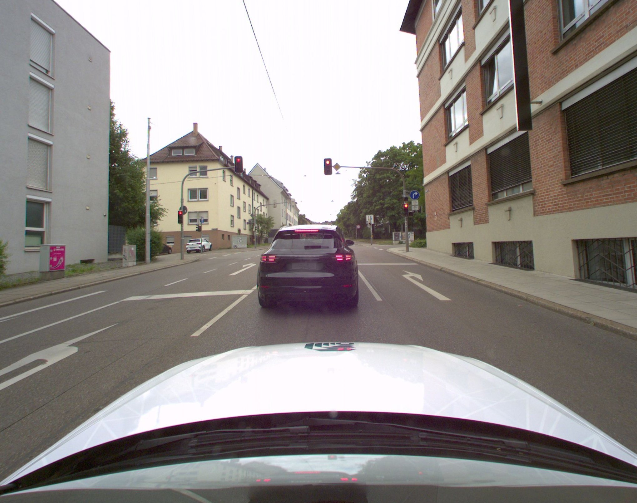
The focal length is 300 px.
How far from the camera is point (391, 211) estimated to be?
132 ft

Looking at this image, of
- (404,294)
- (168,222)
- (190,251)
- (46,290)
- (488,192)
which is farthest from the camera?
(168,222)

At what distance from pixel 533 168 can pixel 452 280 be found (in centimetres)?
432

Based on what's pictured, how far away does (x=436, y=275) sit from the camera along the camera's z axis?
402 inches

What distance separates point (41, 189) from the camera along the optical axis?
558 inches

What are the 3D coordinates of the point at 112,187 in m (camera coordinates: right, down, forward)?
(-12.88, -3.99, 19.06)

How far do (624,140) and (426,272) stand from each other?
629cm

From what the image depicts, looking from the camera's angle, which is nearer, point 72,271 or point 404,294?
point 404,294

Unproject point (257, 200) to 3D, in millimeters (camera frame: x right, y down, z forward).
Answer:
(-11784, -9872, 58624)

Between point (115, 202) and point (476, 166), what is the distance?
2076cm

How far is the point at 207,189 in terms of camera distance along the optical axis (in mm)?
37639

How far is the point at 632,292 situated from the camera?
6098 millimetres

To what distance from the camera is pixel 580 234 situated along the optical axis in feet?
24.8

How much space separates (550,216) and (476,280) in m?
2.85

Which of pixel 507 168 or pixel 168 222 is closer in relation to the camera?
pixel 507 168

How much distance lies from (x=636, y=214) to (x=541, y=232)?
283 cm

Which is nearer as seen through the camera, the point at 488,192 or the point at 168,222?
the point at 488,192

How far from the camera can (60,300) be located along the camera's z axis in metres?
8.50

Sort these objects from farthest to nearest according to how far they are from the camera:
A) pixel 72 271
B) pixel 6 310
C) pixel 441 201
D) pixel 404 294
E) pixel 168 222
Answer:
pixel 168 222 → pixel 441 201 → pixel 72 271 → pixel 6 310 → pixel 404 294

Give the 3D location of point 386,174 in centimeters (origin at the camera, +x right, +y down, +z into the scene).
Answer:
(926, -1026, 4003)

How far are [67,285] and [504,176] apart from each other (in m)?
15.8

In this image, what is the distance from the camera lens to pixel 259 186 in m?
63.8

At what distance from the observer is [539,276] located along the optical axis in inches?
325
